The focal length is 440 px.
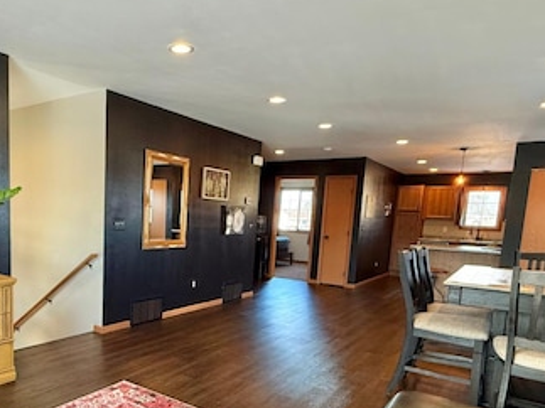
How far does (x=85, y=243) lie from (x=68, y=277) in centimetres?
42

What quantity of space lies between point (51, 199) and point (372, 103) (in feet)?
11.9

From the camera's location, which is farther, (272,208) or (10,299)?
(272,208)

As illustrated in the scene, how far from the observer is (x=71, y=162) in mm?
4638

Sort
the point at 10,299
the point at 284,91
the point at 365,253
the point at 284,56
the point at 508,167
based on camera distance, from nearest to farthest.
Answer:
1. the point at 10,299
2. the point at 284,56
3. the point at 284,91
4. the point at 365,253
5. the point at 508,167

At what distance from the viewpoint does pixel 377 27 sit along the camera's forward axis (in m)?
3.18

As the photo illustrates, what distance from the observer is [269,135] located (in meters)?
7.07

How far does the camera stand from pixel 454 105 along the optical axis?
17.3 ft

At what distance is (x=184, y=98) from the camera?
488 cm

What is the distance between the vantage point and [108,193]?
4.49m

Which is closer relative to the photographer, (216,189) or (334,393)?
(334,393)

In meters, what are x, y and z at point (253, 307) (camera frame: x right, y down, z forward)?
(-0.31, 1.54, 6.40)

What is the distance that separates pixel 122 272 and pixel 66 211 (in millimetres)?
945

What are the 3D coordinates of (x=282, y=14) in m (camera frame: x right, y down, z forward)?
(0.01, -1.10, 2.90)

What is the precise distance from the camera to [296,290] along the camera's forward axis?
816 centimetres

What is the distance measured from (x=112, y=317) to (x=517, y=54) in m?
4.13

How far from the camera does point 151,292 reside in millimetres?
5104

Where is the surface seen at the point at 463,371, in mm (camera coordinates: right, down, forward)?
(1644, 1549, 4292)

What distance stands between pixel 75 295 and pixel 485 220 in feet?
34.0

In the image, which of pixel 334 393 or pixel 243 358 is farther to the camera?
pixel 243 358

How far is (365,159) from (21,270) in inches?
260

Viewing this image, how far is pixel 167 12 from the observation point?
110 inches

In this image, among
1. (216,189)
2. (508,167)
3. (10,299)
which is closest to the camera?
(10,299)
